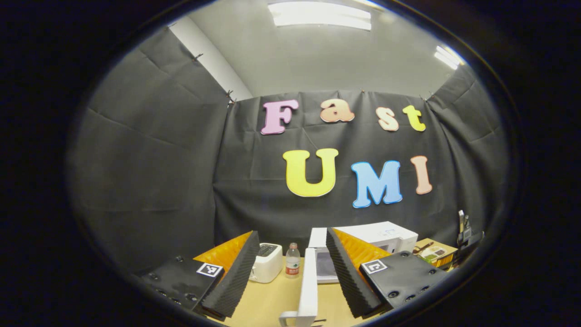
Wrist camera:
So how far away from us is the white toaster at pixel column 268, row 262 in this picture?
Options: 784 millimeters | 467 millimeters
467 millimeters
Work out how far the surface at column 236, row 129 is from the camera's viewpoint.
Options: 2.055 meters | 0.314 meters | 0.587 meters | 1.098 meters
1.098 meters
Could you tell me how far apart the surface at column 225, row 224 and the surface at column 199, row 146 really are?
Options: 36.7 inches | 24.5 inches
24.5 inches
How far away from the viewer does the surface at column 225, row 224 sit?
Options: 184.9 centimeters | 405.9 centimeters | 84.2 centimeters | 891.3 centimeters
84.2 centimeters
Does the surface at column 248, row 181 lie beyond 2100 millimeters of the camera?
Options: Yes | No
No
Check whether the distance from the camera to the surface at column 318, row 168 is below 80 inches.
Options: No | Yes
Yes
